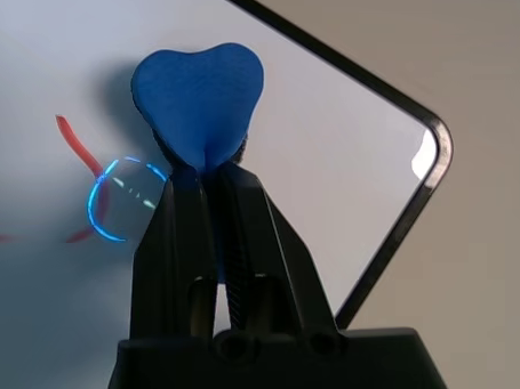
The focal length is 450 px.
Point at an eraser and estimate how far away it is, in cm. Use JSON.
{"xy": [198, 102], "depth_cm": 13.4}
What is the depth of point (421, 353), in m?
0.068
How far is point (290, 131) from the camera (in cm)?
19.7
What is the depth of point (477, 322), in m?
0.200
